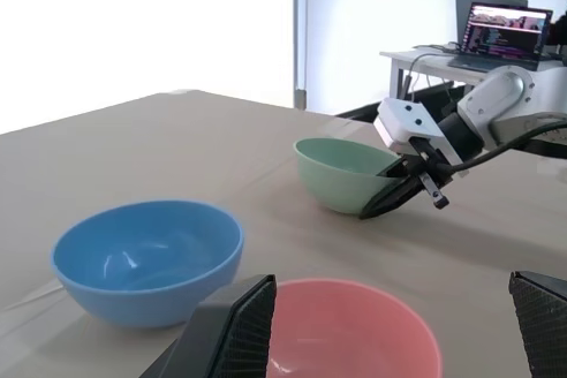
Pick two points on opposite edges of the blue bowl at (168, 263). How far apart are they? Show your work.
Physical span ≈ 12.7 cm
Edge pixels: (52, 263), (239, 263)
Apparent span = 239 − 52 = 187 px
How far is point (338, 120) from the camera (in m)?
0.808
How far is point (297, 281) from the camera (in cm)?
29.8
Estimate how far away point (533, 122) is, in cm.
38.6
